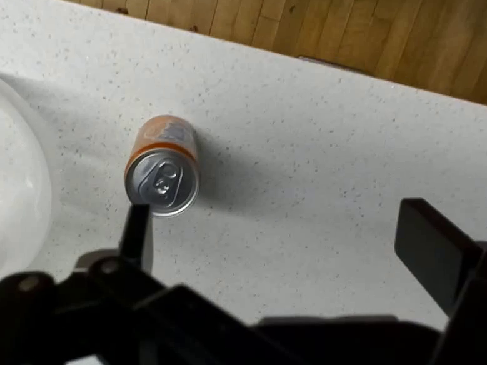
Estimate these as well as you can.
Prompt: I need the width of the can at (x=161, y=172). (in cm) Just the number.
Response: 5.0

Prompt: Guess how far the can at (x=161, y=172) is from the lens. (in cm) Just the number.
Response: 32.1

